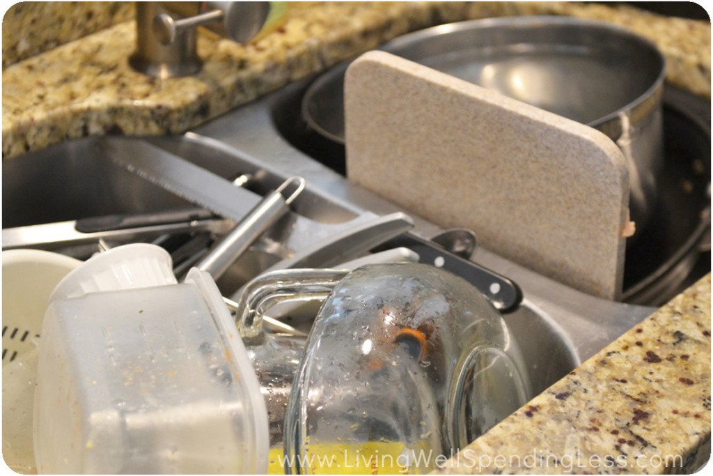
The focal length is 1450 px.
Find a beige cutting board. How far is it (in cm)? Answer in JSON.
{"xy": [491, 169], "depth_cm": 98.6}
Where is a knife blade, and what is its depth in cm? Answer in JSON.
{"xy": [181, 178], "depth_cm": 109.3}
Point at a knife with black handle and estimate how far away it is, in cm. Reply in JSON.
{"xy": [464, 270], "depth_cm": 94.5}
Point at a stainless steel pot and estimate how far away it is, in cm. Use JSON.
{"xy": [542, 79], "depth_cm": 124.2}
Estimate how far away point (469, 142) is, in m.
0.99
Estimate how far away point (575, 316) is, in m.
0.94
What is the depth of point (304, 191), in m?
1.07
